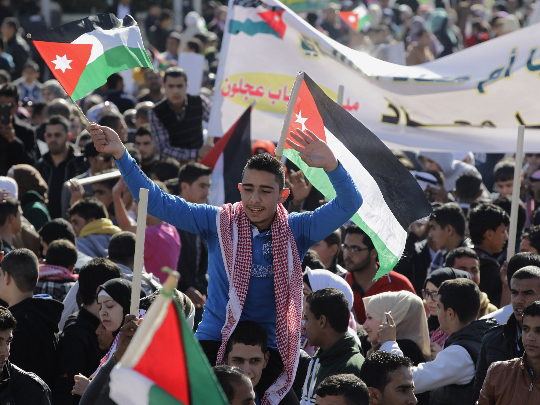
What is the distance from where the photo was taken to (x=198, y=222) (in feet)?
28.0

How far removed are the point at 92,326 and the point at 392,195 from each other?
7.14 feet

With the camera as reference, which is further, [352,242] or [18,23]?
[18,23]

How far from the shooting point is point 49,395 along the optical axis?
904 centimetres

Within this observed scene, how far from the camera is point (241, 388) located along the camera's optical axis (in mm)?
7410

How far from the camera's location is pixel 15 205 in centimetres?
1434

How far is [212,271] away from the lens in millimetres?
8632

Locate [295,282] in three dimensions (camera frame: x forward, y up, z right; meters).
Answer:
(8.44, -0.41, 0.13)

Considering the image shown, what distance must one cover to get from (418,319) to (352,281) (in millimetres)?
2288

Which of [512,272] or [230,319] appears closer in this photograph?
[230,319]

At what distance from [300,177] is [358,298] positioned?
2933mm

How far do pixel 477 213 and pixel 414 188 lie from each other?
406 cm

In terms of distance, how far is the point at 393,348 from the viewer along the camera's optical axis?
1029 centimetres

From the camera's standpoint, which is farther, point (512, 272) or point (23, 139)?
point (23, 139)

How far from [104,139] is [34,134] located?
12.6m

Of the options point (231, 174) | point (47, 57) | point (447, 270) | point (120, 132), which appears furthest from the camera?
point (120, 132)

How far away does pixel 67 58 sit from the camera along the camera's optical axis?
32.5 feet

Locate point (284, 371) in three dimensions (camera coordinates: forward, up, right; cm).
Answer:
(855, -87, 7)

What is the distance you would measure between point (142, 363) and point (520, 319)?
5.05 m

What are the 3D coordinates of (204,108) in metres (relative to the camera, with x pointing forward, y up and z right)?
(21.51, 1.23, -0.85)

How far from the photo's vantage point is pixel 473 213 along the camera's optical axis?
46.1 ft

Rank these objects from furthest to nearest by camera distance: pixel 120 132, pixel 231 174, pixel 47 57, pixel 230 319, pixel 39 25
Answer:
pixel 39 25 > pixel 120 132 > pixel 231 174 > pixel 47 57 > pixel 230 319

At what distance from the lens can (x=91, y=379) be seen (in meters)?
8.38
